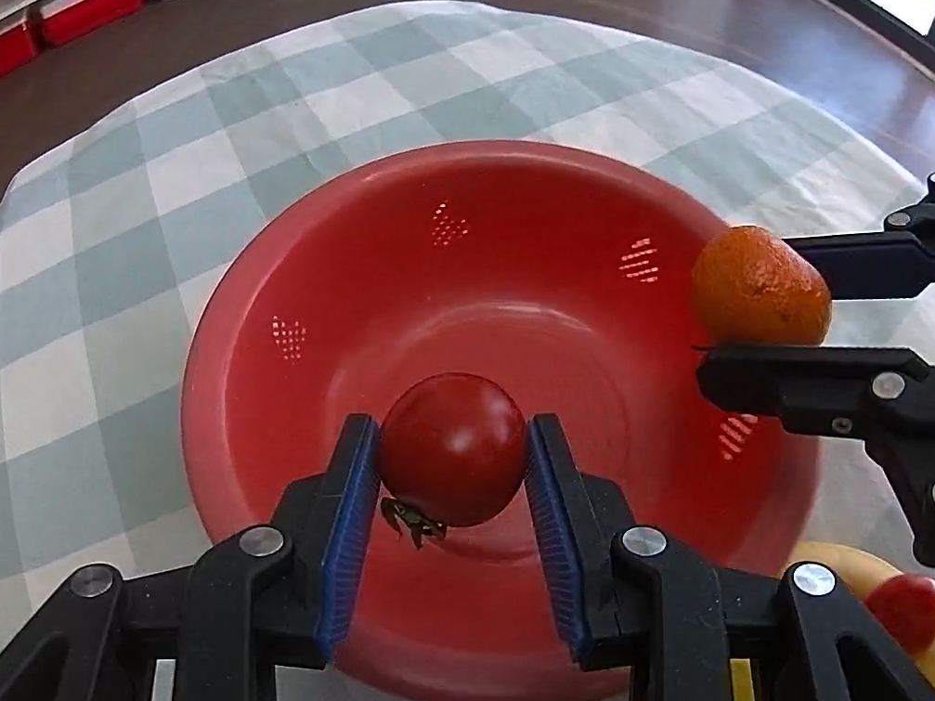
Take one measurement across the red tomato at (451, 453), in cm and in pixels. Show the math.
Physical span ≈ 3.4 cm
Endpoints: (446, 373), (456, 527)
Span in the image = √((456 − 446)² + (527 − 373)²) = 154 px
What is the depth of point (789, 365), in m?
0.117
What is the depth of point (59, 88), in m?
1.285
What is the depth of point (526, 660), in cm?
12.6
